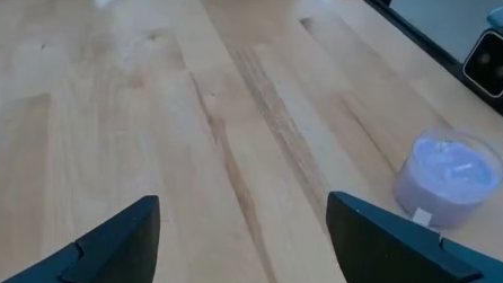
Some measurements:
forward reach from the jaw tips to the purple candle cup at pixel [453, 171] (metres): 0.107
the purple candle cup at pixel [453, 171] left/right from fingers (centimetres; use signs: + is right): +14.1
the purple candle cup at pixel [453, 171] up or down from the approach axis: down
